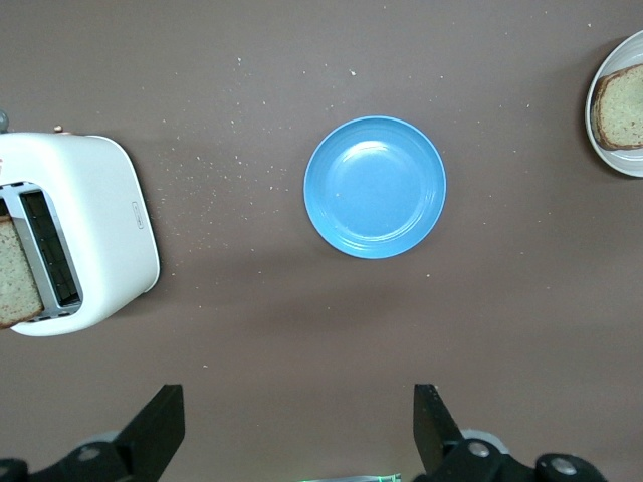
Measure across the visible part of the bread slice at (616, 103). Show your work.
Real span ≈ 10.2 cm
Opposite edges: (616, 71), (616, 149)
Span in the image = 149 − 71 = 78 px
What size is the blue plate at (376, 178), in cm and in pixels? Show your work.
Real span ≈ 19.6 cm
Opposite edges: (375, 116), (375, 258)
Span in the image = 258 − 116 = 142 px
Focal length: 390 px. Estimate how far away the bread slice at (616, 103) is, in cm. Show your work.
Depth = focal length × real span ÷ span in the image = 390 × 10.2 ÷ 78 = 51.0 cm
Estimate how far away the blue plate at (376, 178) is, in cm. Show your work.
Depth = focal length × real span ÷ span in the image = 390 × 19.6 ÷ 142 = 53.8 cm
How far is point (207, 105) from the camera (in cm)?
53.5
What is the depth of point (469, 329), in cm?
61.4
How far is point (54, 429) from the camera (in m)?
0.64
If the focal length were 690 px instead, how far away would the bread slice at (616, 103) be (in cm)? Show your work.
Depth = focal length × real span ÷ span in the image = 690 × 10.2 ÷ 78 = 90.2 cm
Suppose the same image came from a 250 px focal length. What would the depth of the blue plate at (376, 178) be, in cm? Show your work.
Depth = focal length × real span ÷ span in the image = 250 × 19.6 ÷ 142 = 34.5 cm
